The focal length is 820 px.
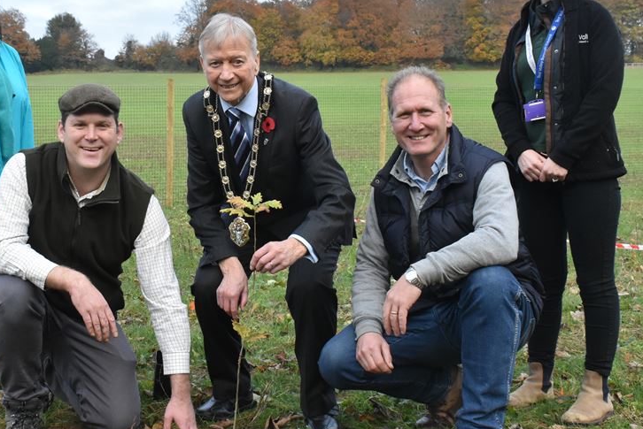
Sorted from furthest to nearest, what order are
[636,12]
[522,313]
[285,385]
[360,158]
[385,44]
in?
[636,12] > [385,44] > [360,158] > [285,385] > [522,313]

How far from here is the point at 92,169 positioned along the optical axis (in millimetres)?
3591

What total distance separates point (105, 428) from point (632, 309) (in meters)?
3.98

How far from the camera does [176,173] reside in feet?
49.5

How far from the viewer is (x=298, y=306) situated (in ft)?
12.5

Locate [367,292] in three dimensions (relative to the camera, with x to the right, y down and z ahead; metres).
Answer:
(0.20, 0.35, 3.73)

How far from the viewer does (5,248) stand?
3.48 metres

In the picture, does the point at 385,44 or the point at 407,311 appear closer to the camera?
the point at 407,311

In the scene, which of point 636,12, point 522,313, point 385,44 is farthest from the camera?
point 636,12

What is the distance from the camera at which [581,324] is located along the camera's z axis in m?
5.81

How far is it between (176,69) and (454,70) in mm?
14701

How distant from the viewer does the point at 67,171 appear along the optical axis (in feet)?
11.9

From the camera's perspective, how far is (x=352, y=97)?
83.7 ft

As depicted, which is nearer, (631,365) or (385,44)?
(631,365)

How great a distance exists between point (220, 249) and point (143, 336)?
1803 mm

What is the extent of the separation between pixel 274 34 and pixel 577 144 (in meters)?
34.0

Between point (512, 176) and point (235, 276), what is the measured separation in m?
1.49

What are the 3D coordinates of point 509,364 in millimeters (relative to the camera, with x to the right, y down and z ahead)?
(754, 607, 3423)

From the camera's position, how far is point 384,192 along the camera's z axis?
12.3 feet

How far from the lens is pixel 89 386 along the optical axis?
3.77 meters

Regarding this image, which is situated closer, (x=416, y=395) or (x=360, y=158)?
(x=416, y=395)

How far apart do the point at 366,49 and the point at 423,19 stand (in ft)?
15.9

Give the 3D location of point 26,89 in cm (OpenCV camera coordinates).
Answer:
(-158, -67, 421)
